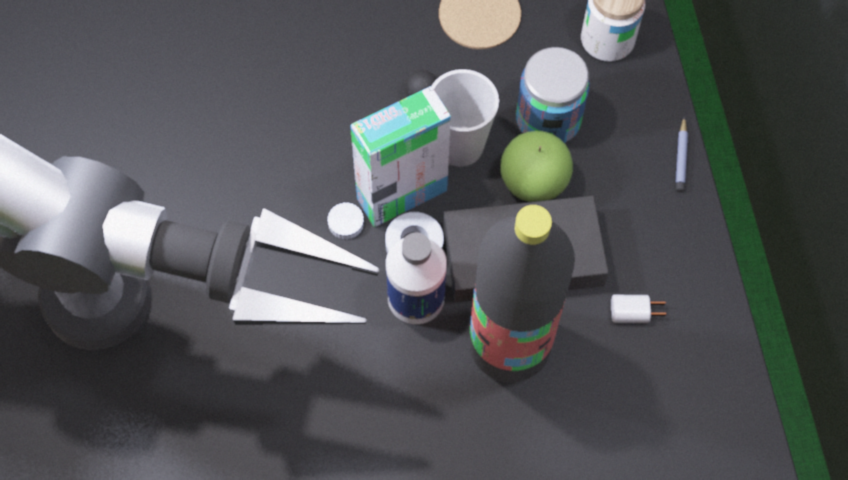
<question>Please tell me the depth of point column 800, row 179 as seen from the camera. Measure in meters. Digits only.</question>
<answer>2.0</answer>
<question>How far away does the box near column 401, row 155 sit from the point where this was shot? Measure in meters. Digits only.</question>
<answer>1.4</answer>
<question>Need depth of point column 675, row 21 from the camera. Measure in meters. Digits only.</question>
<answer>2.4</answer>
<question>Please report the distance between the lens and the bottle near column 416, row 278. Measure in meters. Digits only.</question>
<answer>1.3</answer>
<question>Quick sanity check: the jar near column 553, row 93 more than 2 m out from the camera?</question>
<answer>no</answer>
<question>Judging from the image, how far is the jar near column 553, row 93 from the box near column 401, row 155? Measure in meters. Digits only.</question>
<answer>0.2</answer>
<question>What's the distance from my viewpoint to point column 651, row 309? Measure in meters. Digits only.</question>
<answer>1.5</answer>
